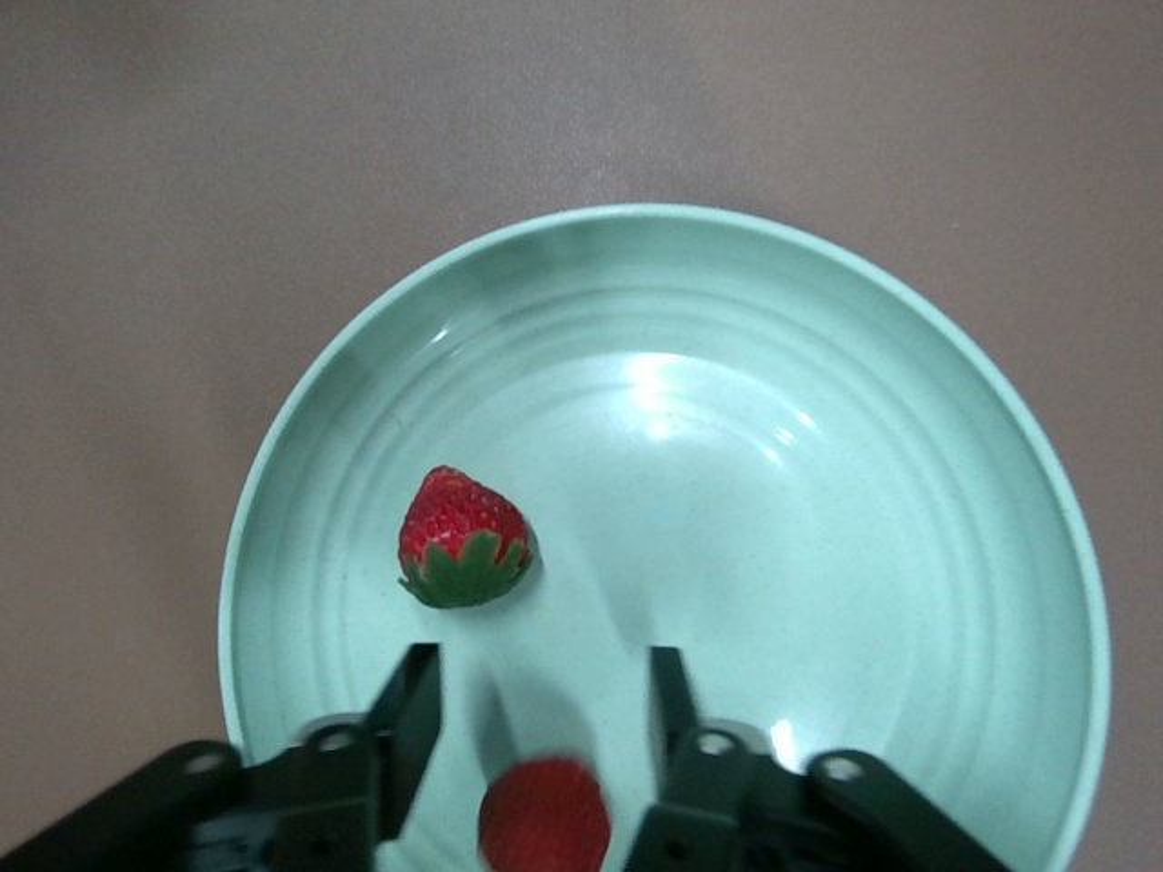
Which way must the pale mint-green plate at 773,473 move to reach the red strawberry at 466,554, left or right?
left
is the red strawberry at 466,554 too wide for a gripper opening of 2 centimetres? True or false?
true
